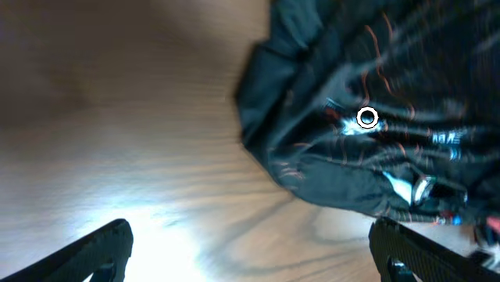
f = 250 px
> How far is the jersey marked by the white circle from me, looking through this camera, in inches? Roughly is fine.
11
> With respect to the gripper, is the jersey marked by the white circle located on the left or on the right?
right
